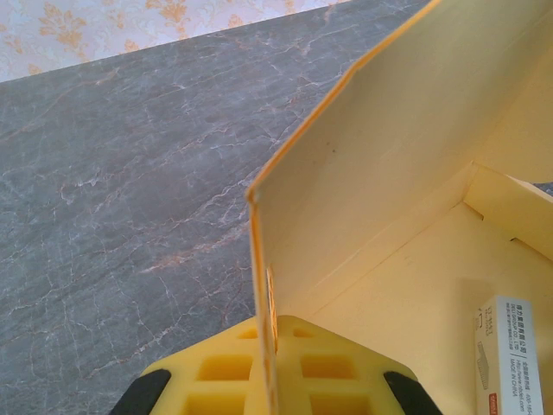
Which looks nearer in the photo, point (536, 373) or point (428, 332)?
point (536, 373)

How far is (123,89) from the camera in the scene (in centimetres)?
38.3

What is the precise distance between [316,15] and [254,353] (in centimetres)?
42.1

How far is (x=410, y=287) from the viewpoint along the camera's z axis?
19.6cm

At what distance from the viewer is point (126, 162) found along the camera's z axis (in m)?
0.311

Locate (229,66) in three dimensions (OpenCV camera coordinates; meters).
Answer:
(-0.047, -0.155, 0.369)

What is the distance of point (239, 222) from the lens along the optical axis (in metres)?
0.250

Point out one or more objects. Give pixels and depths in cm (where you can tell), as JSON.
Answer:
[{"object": "paper box", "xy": [380, 164]}, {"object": "white printed label", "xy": [508, 363], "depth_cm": 14.6}]

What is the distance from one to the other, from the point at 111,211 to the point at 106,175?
0.044 meters

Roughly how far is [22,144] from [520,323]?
0.447 m

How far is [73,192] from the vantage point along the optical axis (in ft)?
0.986

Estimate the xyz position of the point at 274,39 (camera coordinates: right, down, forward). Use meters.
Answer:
(0.002, -0.192, 0.384)

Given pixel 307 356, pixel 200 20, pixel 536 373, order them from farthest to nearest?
pixel 200 20
pixel 536 373
pixel 307 356

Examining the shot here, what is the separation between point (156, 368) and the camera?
0.066 metres

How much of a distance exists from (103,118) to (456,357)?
0.371 m

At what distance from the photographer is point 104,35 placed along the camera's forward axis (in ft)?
1.421

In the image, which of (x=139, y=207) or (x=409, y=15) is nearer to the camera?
(x=139, y=207)

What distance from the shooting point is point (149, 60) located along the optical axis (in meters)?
0.410
